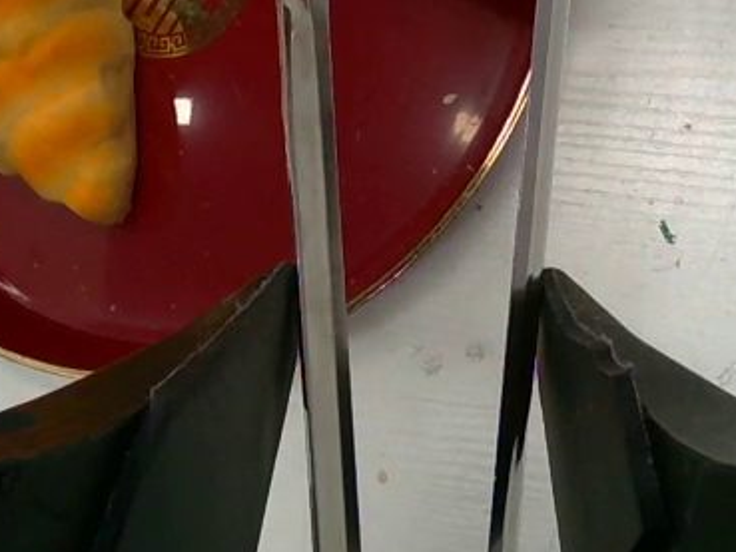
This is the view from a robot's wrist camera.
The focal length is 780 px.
Which way do we move the dark red plate seen at x=56, y=289 to line it up with the gripper, right or left in the photo?

Right.

Which direction should the gripper move sideways to give the orange loaf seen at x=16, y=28 a wide berth?

Right.

On the screen, to get to the dark red plate seen at x=56, y=289, which vertical direction does the orange loaf need to take?

Down.

